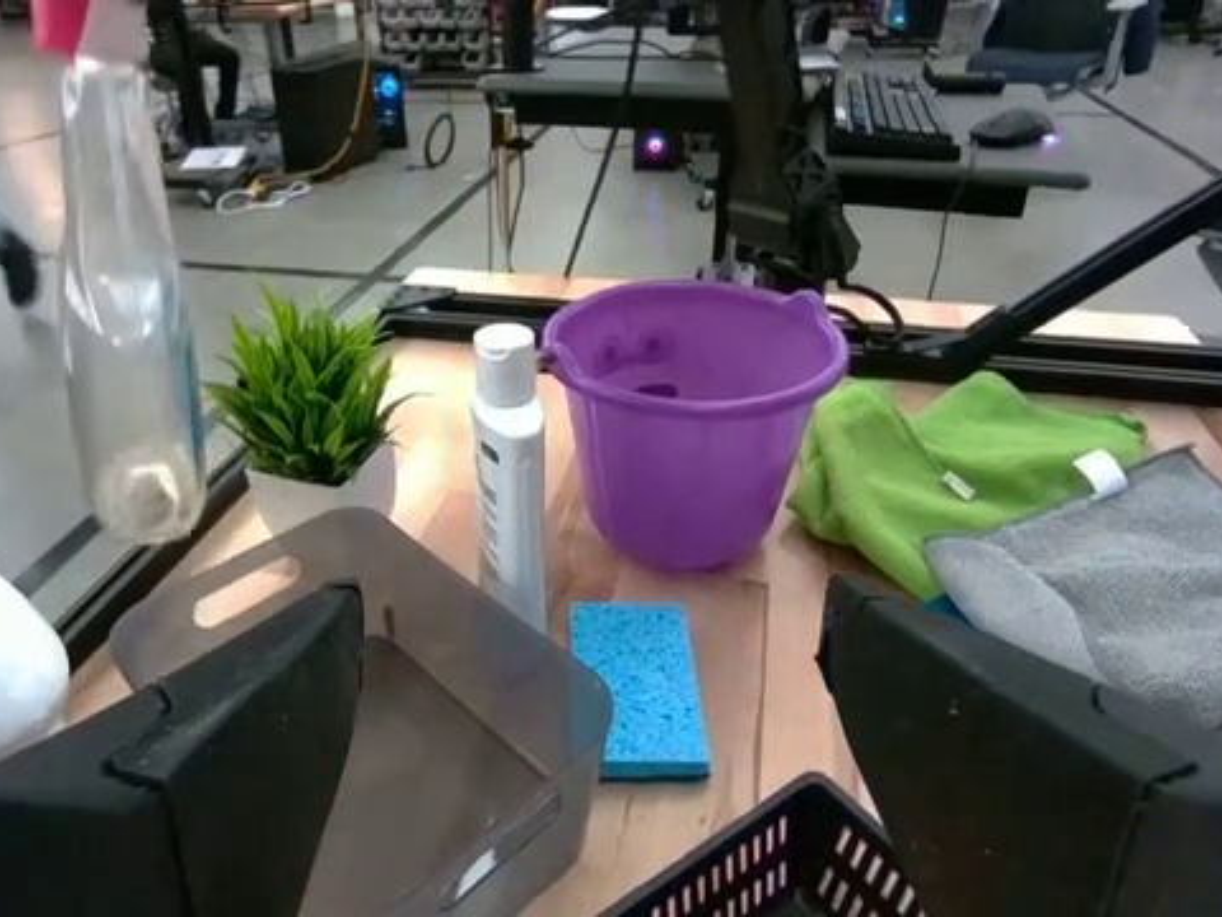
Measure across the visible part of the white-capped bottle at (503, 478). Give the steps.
Actual span ≈ 2.9 cm
Edge pixels: (480, 479), (544, 478)
Span in the image = √((544 - 480)² + (479 - 478)²) = 64 px
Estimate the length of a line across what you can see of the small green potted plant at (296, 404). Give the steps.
Actual span ≈ 9.2 cm
Edge pixels: (223, 419), (385, 388)
Span in the image = √((385 - 223)² + (419 - 388)²) = 165 px
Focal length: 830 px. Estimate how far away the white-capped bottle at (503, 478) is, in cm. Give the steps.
Depth = focal length · actual span / span in the image = 830 · 2.9 / 64 = 37.6 cm
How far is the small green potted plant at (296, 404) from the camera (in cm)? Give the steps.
Depth = focal length · actual span / span in the image = 830 · 9.2 / 165 = 46.3 cm
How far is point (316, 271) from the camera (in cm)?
331.7
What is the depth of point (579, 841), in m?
0.336
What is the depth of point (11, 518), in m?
2.013
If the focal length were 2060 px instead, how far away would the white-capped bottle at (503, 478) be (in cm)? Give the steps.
Depth = focal length · actual span / span in the image = 2060 · 2.9 / 64 = 93.3 cm
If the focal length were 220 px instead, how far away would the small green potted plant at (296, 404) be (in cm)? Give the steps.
Depth = focal length · actual span / span in the image = 220 · 9.2 / 165 = 12.3 cm
